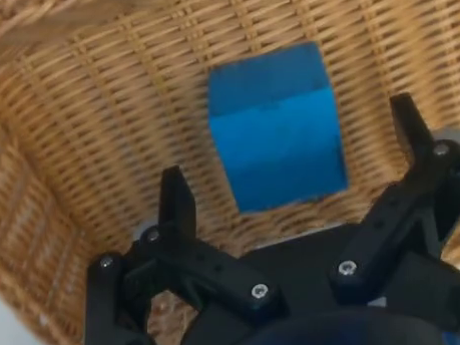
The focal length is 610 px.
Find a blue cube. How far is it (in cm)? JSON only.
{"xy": [275, 128], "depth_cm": 24.4}
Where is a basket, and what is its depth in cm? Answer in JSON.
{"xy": [47, 96], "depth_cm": 29.2}
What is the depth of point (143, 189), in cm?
32.3
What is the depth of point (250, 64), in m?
0.275
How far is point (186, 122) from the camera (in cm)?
30.0
